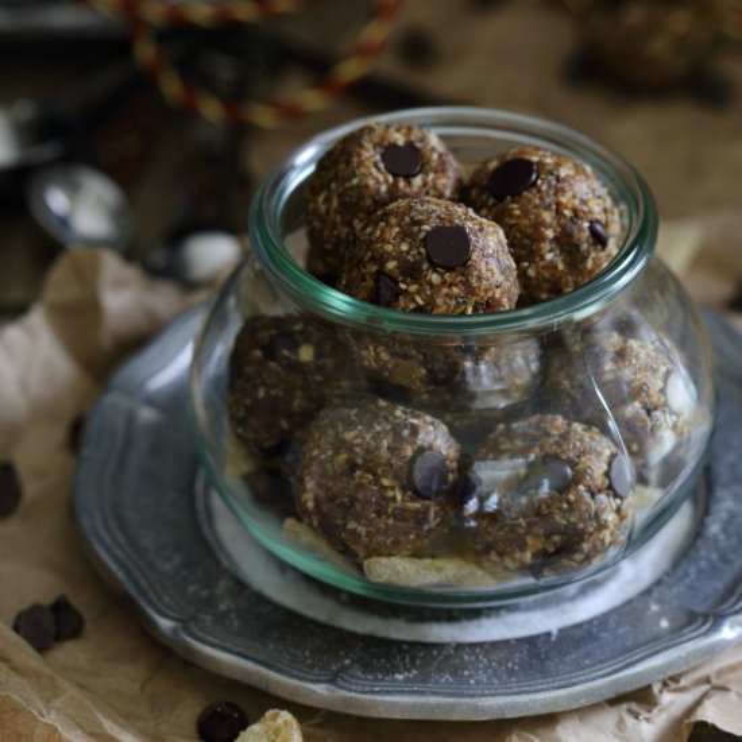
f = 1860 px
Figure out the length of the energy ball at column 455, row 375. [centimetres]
3.6

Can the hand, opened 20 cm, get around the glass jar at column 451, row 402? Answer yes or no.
yes

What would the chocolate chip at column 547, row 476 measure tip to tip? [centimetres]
1.1

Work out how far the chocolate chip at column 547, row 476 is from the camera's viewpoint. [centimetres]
37.8

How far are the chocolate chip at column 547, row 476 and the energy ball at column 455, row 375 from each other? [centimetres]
2.8

